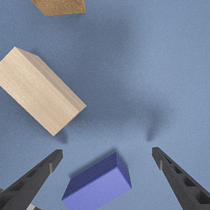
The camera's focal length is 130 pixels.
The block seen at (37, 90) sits 11.1 cm from the camera.
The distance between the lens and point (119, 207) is 15.9 cm.
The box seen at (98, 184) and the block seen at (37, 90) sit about 9.8 cm from each other.
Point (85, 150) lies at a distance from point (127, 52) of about 11.5 cm.
